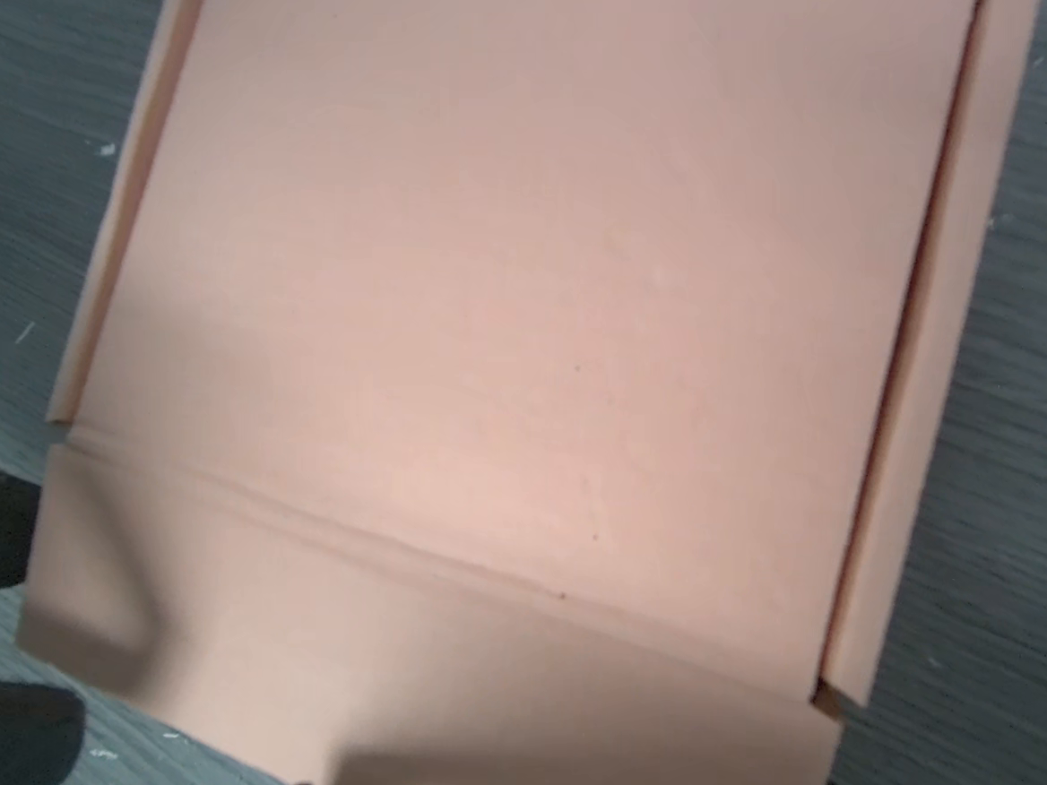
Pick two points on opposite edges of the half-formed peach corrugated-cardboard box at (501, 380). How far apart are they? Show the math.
Physical size ≈ 14.9 cm
Opposite edges: (90, 273), (919, 490)
Size in pixels = √((919 − 90)² + (490 − 273)²) = 857 px
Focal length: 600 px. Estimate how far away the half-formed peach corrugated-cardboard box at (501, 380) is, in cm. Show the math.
Depth = focal length × physical size / size in pixels = 600 × 14.9 / 857 = 10.4 cm
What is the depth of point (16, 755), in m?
0.089
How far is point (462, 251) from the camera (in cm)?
10.0
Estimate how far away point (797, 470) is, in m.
0.084
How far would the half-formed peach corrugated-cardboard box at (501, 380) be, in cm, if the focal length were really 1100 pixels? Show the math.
Depth = focal length × physical size / size in pixels = 1100 × 14.9 / 857 = 19.1 cm
